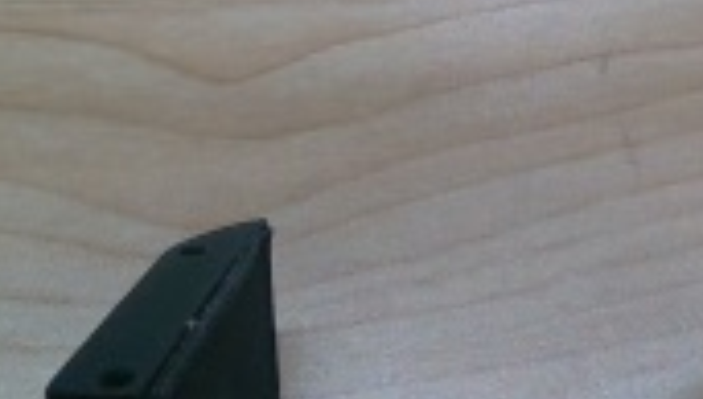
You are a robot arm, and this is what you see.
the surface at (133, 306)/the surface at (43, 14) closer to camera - The surface at (133, 306)
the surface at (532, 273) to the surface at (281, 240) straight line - 34 millimeters
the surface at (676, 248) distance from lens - 118 millimeters
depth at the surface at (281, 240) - 120 millimeters
